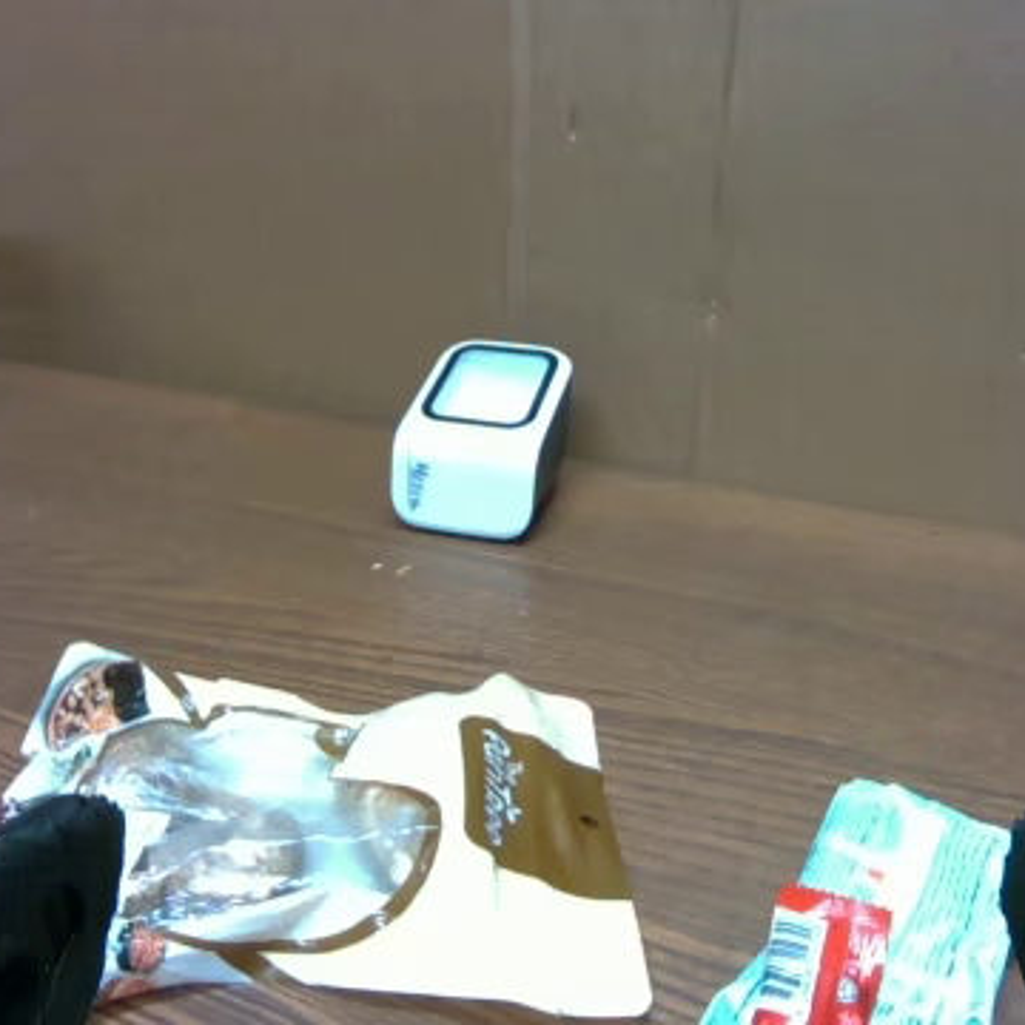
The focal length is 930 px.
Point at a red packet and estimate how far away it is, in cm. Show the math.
Location: (832, 929)
Opposite edges: (767, 952), (878, 979)
Size in the image = √((878 − 767)² + (979 − 952)²) = 114 px
Physical size ≈ 3.2 cm
Depth = focal length × physical size ÷ size in the image = 930 × 3.2 ÷ 114 = 26.1 cm
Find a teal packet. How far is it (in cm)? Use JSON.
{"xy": [906, 855], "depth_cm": 30.4}
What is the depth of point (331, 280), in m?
0.722
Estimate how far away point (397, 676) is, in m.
0.433
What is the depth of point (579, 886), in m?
0.312
